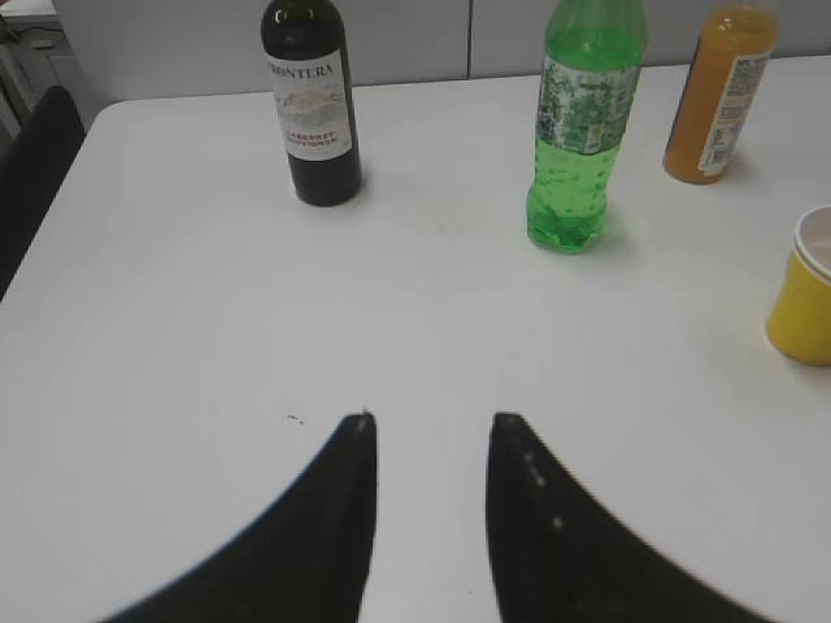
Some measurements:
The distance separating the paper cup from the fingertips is 37 cm.
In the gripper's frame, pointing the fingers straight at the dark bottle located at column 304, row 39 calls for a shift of 9 cm to the left and 8 cm up.
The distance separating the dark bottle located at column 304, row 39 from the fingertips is 40 cm.
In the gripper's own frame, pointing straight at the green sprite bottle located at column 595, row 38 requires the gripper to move up.
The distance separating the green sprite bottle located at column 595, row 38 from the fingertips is 33 cm.
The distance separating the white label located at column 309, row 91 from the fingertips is 41 cm.
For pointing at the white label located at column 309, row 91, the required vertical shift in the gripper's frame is up.
